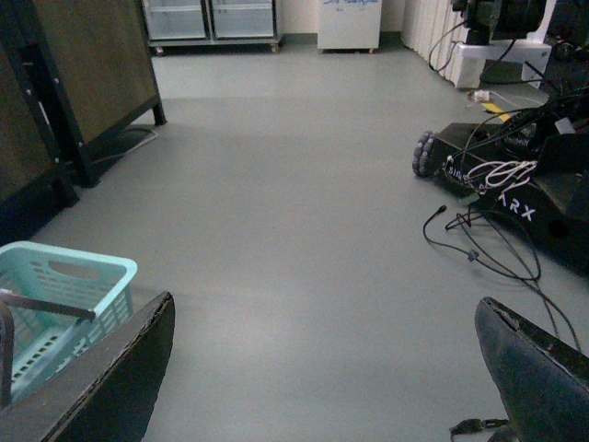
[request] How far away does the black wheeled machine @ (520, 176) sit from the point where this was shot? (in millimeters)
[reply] 864 mm
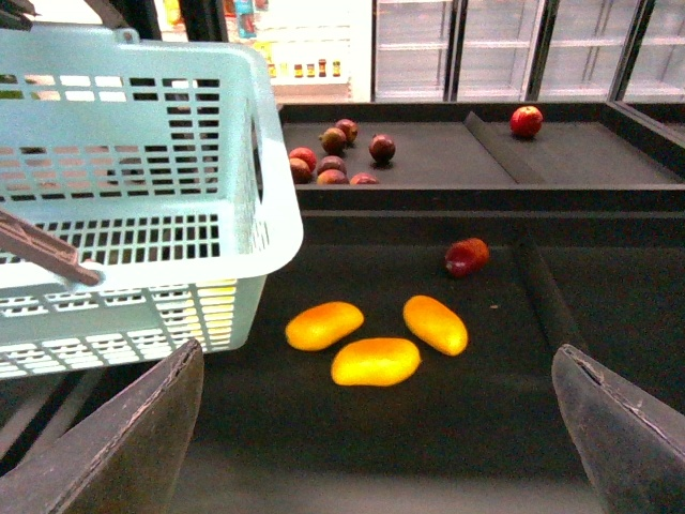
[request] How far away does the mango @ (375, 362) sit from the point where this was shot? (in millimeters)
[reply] 539 mm
